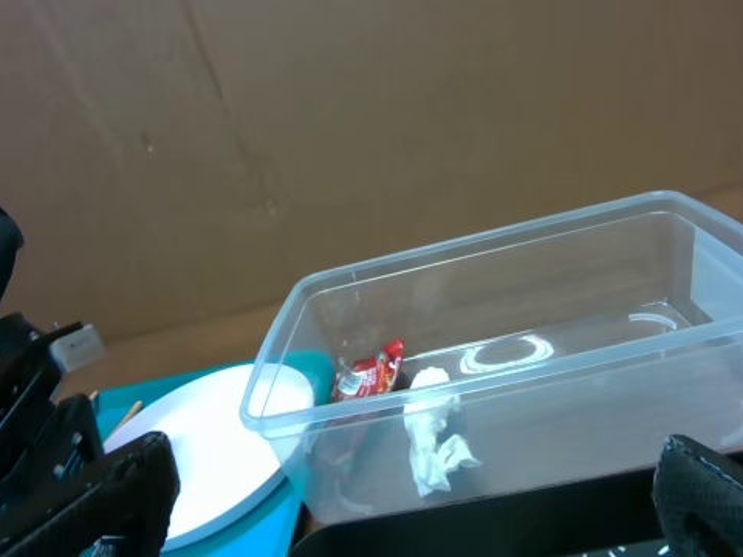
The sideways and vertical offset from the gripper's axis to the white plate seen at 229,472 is 13.7 cm left and 21.4 cm down.
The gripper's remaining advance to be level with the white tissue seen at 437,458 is 14.8 cm.
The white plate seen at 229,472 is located 32.6 cm from the end effector's fingertips.
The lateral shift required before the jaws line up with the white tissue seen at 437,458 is 1.3 cm right.
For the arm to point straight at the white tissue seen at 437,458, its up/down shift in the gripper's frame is 14.4 cm down.
